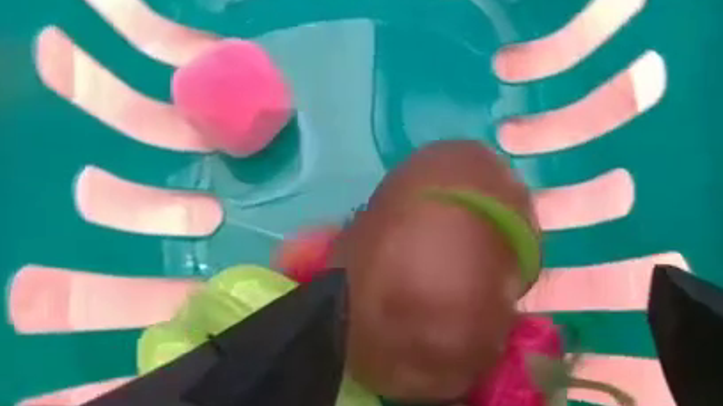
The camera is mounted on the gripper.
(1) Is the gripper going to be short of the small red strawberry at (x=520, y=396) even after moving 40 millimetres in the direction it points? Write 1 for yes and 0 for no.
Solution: 0
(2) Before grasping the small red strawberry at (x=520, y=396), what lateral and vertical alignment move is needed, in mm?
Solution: 9 millimetres right, 42 millimetres down
